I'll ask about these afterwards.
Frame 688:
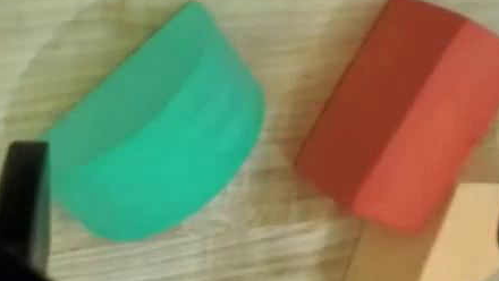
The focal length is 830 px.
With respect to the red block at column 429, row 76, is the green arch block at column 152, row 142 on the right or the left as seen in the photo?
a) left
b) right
a)
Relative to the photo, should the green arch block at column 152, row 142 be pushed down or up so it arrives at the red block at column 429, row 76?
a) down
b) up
b)
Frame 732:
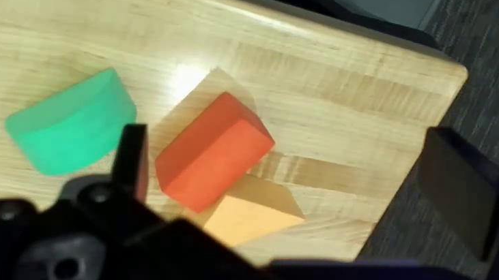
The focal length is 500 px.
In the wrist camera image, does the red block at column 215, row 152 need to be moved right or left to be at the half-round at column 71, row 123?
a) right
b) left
b)
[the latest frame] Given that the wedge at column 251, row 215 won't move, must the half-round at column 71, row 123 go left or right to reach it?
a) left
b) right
b)
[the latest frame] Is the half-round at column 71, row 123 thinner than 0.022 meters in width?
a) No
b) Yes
a)
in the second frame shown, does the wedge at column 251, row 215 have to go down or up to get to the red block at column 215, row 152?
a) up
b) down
a)
